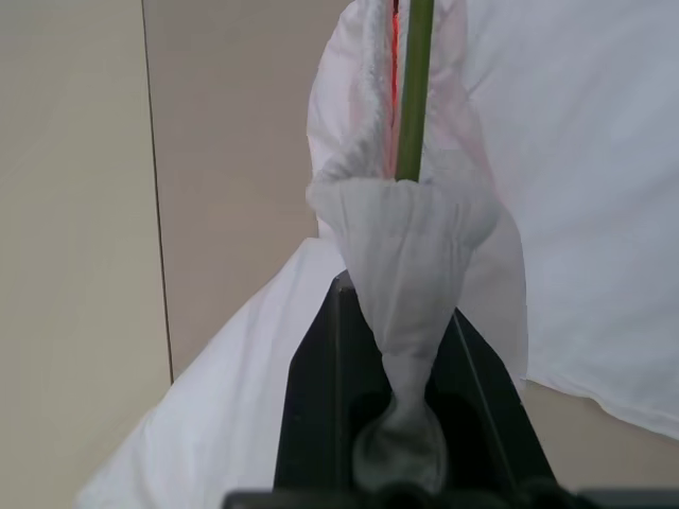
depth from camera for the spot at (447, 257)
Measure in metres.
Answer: 0.063 metres
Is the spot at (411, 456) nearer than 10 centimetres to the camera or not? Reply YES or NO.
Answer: YES
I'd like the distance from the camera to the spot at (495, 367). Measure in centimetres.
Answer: 6.3 centimetres
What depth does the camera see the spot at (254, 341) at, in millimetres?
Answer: 234 millimetres
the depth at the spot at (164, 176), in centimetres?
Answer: 31.3 centimetres
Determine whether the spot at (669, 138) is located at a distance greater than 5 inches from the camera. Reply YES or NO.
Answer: YES
